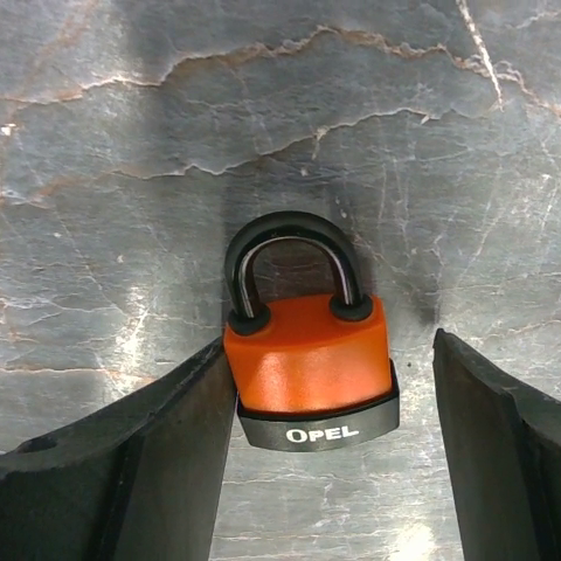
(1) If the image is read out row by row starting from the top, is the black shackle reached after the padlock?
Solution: No
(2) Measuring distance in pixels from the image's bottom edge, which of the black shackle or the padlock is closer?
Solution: The padlock
